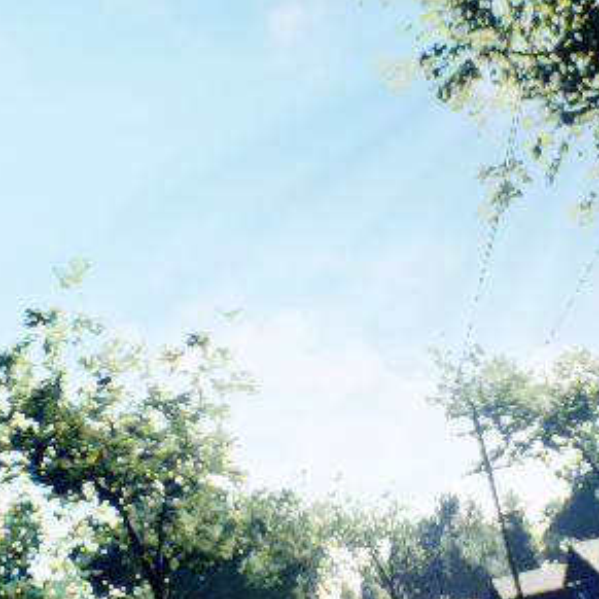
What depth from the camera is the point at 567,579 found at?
4466 centimetres

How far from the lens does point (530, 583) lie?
62.1m

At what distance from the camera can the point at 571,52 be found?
12.0 m

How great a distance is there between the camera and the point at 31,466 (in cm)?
3916

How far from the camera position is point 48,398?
1326 inches

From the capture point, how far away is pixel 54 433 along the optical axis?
34744mm
